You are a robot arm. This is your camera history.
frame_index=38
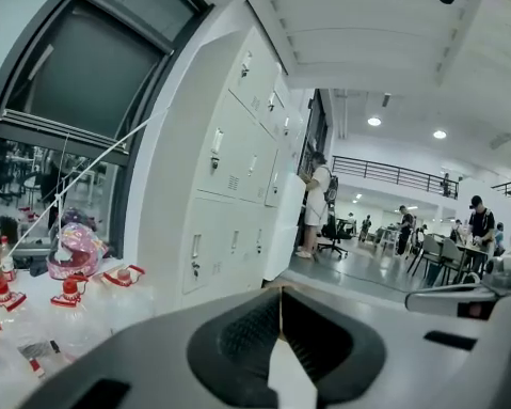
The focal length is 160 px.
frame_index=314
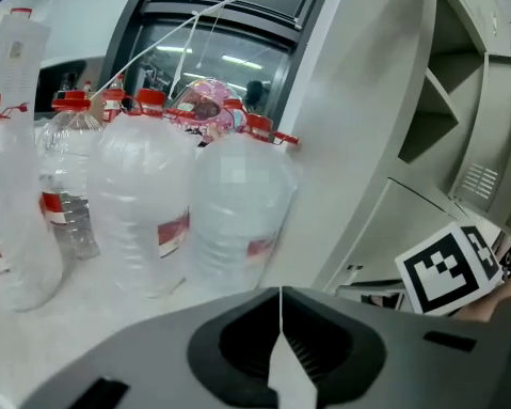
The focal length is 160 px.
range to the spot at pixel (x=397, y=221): 20.0 cm
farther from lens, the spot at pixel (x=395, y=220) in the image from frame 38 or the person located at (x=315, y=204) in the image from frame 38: the spot at pixel (x=395, y=220) in the image from frame 38
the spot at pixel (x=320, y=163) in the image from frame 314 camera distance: 29.8 cm
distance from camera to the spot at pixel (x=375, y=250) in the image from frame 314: 22.3 cm
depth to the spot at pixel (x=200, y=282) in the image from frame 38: 72.2 cm
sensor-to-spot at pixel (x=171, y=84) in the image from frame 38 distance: 87.1 cm
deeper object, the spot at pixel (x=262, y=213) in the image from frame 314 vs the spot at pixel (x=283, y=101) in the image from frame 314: the spot at pixel (x=283, y=101) in the image from frame 314
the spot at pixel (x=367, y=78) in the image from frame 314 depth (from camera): 19.1 cm
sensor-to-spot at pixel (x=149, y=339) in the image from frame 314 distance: 4.7 cm
